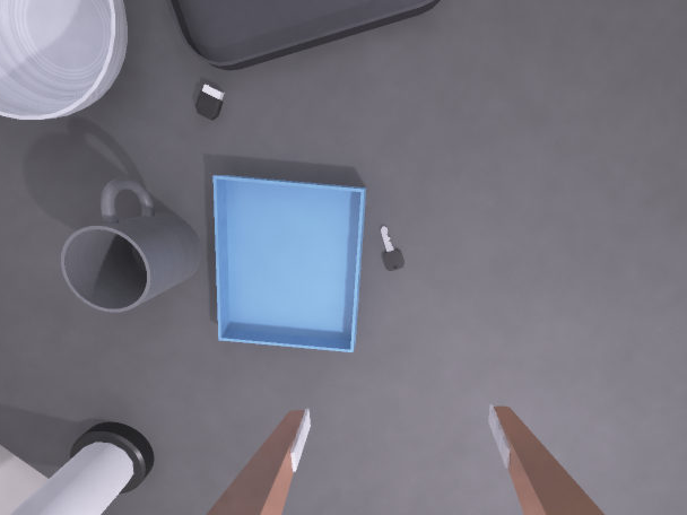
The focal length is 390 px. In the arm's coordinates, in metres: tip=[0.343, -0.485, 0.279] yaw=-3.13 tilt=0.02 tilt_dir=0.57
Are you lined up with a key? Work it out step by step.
Key: at (391, 253)
Where the gripper would land: (399, 248)
Gap right in the image ≈ -0.008 m
Gap up in the image ≈ -0.005 m
Image right, in the arm's axes = (cos(yaw), sin(yaw)) = (cos(-3.13), sin(-3.13)) = (-1.000, -0.012)
Image up, in the arm's axes = (-sin(yaw), cos(yaw)) = (0.012, -1.000)
Move = gap right * image right + gap up * image up = -0.008 * (-1.000, -0.012) + (-0.005) * (0.012, -1.000) = (0.008, 0.005) m
Goal = tip + move = (0.343, -0.485) + (0.008, 0.005) = (0.351, -0.480) m
Length of the move = sqrt(0.008^2 + 0.005^2) = 0.009 m
Lined up (within 0.02 m)? 0.009 < 0.02, so yes
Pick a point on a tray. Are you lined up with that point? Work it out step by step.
Tray: at (288, 262)
Where the gripper would land: (399, 248)
Gap right in the image ≈ -0.116 m
Gap up in the image ≈ -0.012 m
Image right, in the arm's axes = (cos(yaw), sin(yaw)) = (cos(-3.13), sin(-3.13)) = (-1.000, -0.012)
Image up, in the arm's axes = (-sin(yaw), cos(yaw)) = (0.012, -1.000)
Move = gap right * image right + gap up * image up = -0.116 * (-1.000, -0.012) + (-0.012) * (0.012, -1.000) = (0.116, 0.013) m
Goal = tip + move = (0.343, -0.485) + (0.116, 0.013) = (0.459, -0.472) m
Length of the move = sqrt(0.116^2 + 0.013^2) = 0.117 m
Lined up (within 0.02 m)? 0.117 >= 0.02, so no
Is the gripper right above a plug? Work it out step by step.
Plug: at (209, 102)
Where the gripper would land: (399, 248)
Gap right in the image ≈ -0.172 m
Gap up in the image ≈ 0.144 m
Image right, in the arm's axes = (cos(yaw), sin(yaw)) = (cos(-3.13), sin(-3.13)) = (-1.000, -0.012)
Image up, in the arm's axes = (-sin(yaw), cos(yaw)) = (0.012, -1.000)
Move = gap right * image right + gap up * image up = -0.172 * (-1.000, -0.012) + 0.144 * (0.012, -1.000) = (0.174, -0.142) m
Goal = tip + move = (0.343, -0.485) + (0.174, -0.142) = (0.517, -0.627) m
Length of the move = sqrt(0.174^2 + (-0.142)^2) = 0.225 m
Lined up (within 0.02 m)? 0.225 >= 0.02, so no
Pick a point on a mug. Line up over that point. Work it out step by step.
Mug: at (119, 264)
Where the gripper would land: (399, 248)
Gap right in the image ≈ -0.278 m
Gap up in the image ≈ -0.005 m
Image right, in the arm's axes = (cos(yaw), sin(yaw)) = (cos(-3.13), sin(-3.13)) = (-1.000, -0.012)
Image up, in the arm's axes = (-sin(yaw), cos(yaw)) = (0.012, -1.000)
Move = gap right * image right + gap up * image up = -0.278 * (-1.000, -0.012) + (-0.005) * (0.012, -1.000) = (0.278, 0.008) m
Goal = tip + move = (0.343, -0.485) + (0.278, 0.008) = (0.621, -0.477) m
Length of the move = sqrt(0.278^2 + 0.008^2) = 0.278 m
Lined up to begin with (within 0.02 m)? 0.278 >= 0.02, so no
